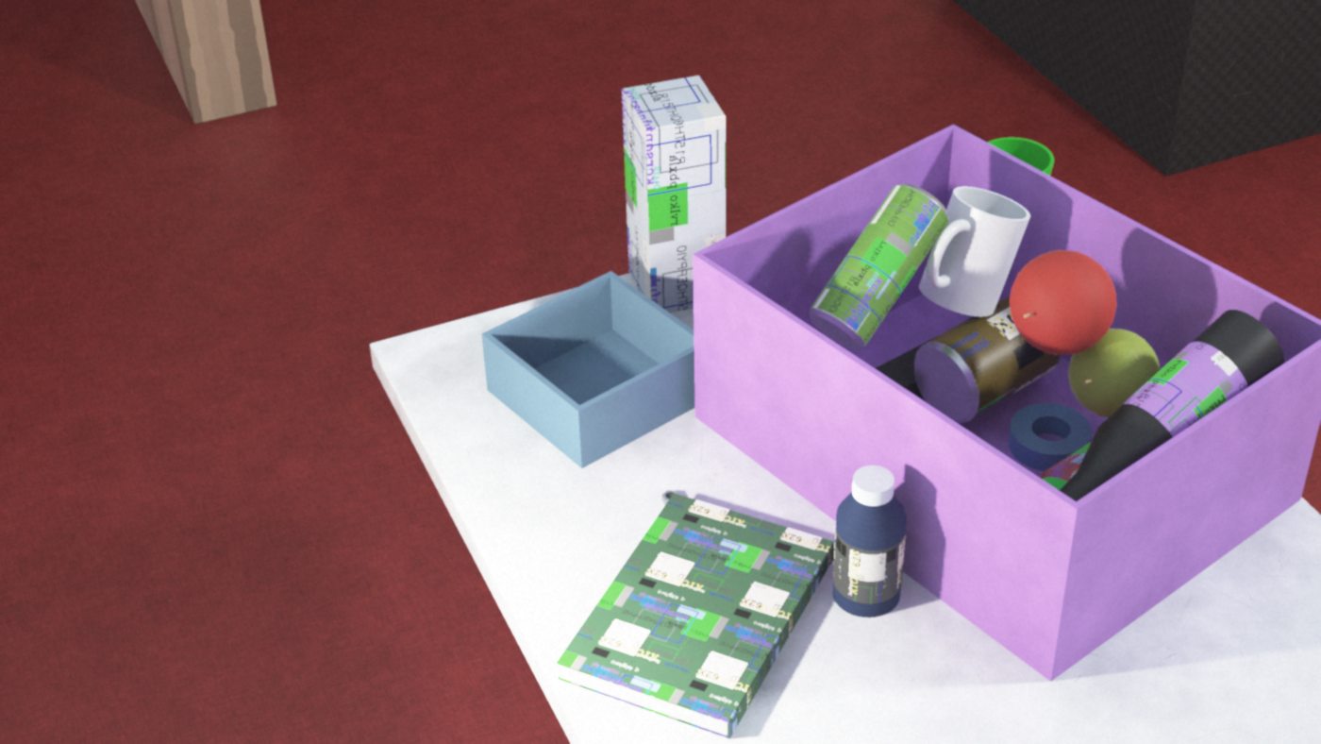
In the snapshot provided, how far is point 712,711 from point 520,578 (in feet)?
0.703

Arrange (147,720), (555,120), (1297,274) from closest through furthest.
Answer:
(147,720), (1297,274), (555,120)

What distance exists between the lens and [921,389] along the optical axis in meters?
1.628

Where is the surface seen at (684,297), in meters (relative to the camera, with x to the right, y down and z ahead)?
(0.022, -0.068, 1.758)

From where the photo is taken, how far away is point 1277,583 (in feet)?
4.838

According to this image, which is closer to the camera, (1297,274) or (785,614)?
(785,614)

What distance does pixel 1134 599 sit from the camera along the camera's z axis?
1.429m

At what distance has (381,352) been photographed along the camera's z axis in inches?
67.99

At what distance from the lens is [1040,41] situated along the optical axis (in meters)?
3.450

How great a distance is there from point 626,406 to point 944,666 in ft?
1.156

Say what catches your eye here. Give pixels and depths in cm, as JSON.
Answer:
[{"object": "bottle", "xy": [1179, 397], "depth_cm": 140.9}]

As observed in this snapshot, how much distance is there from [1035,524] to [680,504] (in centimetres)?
31.4

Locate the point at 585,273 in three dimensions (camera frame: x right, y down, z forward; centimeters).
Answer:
(-11.8, -15.5, 302.6)

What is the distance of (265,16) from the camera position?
3720 mm

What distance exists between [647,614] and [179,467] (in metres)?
1.407

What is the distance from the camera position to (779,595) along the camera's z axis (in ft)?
4.764

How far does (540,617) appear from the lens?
1.463 metres

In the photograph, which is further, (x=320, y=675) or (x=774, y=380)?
(x=320, y=675)
